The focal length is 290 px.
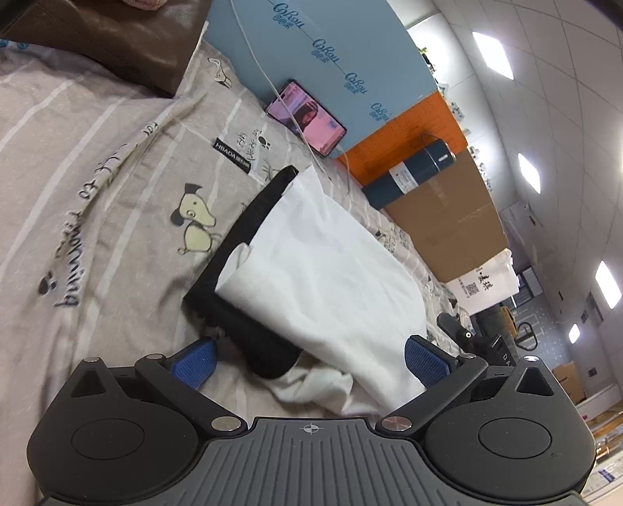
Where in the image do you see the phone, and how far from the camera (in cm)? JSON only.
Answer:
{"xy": [306, 117], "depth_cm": 44.6}

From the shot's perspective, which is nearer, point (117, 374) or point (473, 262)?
point (117, 374)

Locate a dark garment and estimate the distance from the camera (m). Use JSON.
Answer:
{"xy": [224, 261], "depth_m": 0.176}

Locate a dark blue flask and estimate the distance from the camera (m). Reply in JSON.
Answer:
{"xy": [409, 175], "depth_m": 0.573}

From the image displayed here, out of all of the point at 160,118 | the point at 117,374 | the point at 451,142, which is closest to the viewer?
the point at 117,374

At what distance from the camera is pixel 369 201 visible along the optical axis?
0.624 metres

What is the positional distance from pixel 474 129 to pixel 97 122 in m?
5.441

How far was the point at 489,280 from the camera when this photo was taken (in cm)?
93.4

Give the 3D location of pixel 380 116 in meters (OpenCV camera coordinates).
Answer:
(0.129, -0.293, 0.496)

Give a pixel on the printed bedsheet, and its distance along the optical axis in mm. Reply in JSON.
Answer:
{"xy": [97, 187], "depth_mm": 111}

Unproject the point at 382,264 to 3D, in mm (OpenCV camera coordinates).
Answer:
(74, -4, 304)

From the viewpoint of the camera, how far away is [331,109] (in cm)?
46.2

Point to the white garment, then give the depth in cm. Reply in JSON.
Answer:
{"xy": [323, 273], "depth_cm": 22.8}

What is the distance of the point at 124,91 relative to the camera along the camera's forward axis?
6.50 inches

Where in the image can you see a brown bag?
(117,43)

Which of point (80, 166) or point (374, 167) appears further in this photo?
point (374, 167)

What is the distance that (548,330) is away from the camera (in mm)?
4820

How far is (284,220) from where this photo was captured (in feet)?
0.800

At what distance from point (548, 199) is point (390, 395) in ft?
17.197

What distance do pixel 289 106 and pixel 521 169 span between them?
18.159 ft

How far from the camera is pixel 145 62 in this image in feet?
0.537

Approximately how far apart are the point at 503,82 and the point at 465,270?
3.650 meters

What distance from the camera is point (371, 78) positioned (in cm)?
41.8
